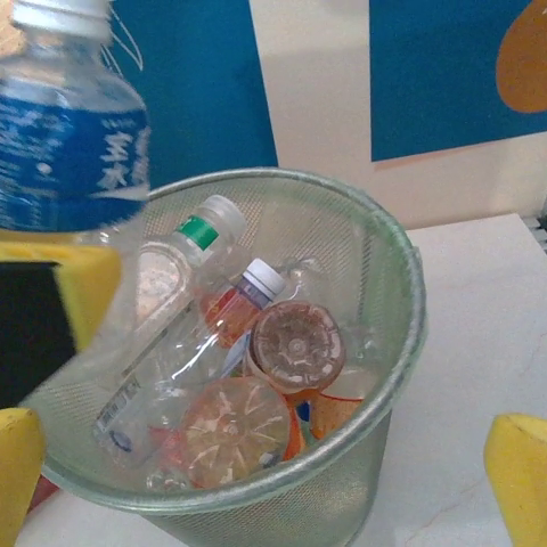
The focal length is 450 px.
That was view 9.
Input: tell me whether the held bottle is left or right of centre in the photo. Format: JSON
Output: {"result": "left"}
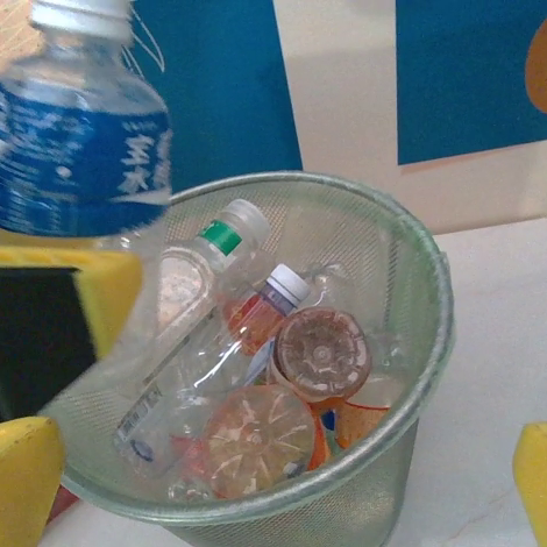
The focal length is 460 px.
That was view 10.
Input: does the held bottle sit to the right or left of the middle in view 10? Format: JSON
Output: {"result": "left"}
